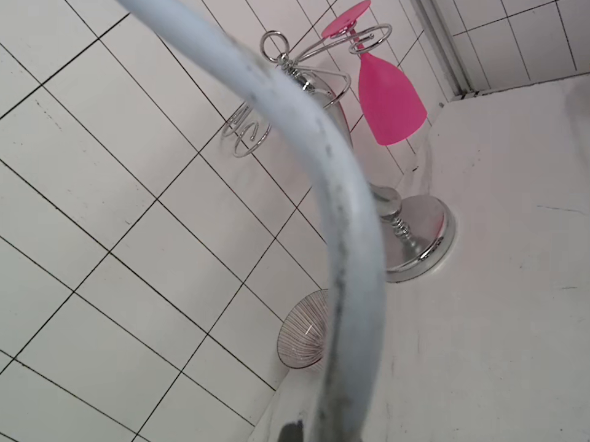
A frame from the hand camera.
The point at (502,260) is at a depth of 491 millimeters.
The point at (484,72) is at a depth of 811 millimeters.
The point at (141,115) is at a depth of 491 millimeters.
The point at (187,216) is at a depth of 529 millimeters.
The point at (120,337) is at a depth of 489 millimeters.
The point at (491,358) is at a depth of 422 millimeters.
